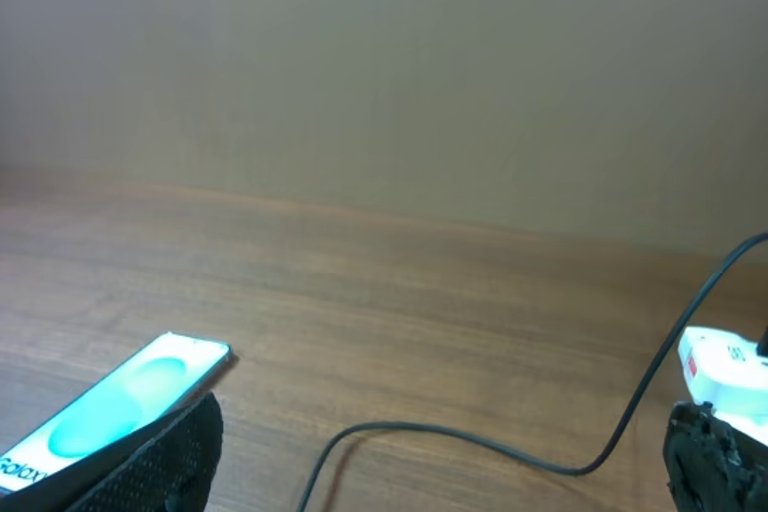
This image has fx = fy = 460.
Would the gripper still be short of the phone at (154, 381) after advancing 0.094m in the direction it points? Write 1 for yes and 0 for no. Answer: 1
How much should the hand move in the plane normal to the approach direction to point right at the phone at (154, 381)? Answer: 0.212m to the left and 0.150m down
